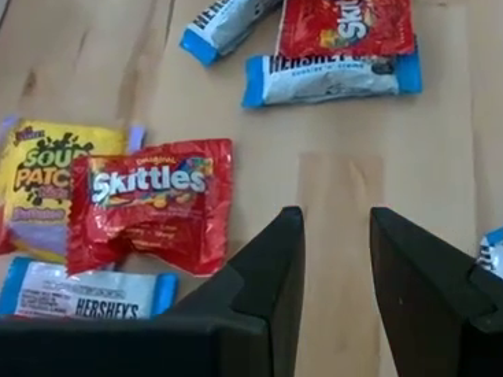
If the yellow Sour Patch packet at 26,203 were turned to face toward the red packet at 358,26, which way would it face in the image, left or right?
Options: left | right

right

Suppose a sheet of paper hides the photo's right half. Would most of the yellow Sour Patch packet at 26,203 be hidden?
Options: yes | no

no

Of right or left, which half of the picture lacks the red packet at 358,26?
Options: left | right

left

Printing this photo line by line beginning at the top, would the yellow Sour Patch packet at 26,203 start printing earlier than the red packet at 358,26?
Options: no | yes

no

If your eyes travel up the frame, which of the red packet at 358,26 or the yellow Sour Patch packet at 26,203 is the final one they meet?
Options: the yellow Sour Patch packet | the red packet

the red packet

